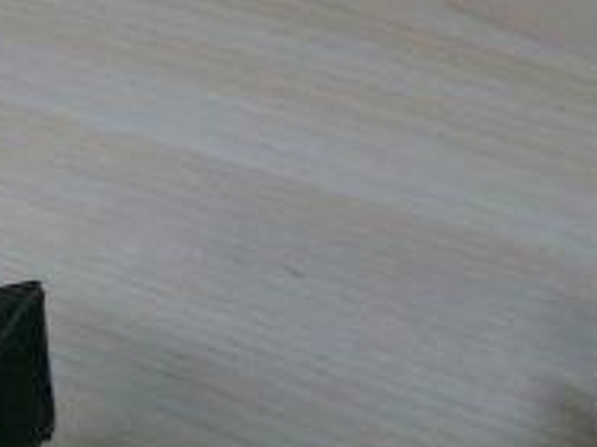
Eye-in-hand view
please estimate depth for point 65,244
approximately 5 inches
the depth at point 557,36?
approximately 6 inches
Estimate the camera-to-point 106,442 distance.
approximately 4 inches
